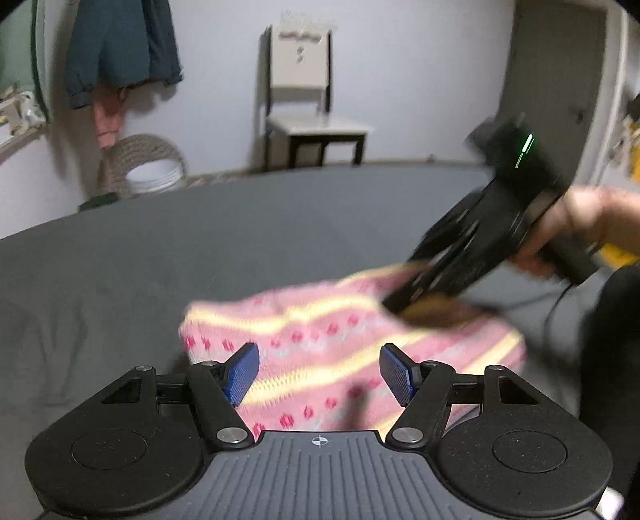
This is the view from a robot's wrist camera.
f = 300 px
Which is more close to camera, the surface at 330,157 or the surface at 400,214? -> the surface at 400,214
What's the range from the camera to the surface at 184,365 in cm? No need to be exact. -> 24 centimetres
Distance of the surface at 263,251 from the lens in cm? No need to be exact. -> 37 centimetres
From where the camera is, is the surface at 111,327 the more distant one compared to the surface at 514,355? -> yes
At what distance from the camera does the surface at 497,129 appear in cm? No need to be exact. -> 19 centimetres
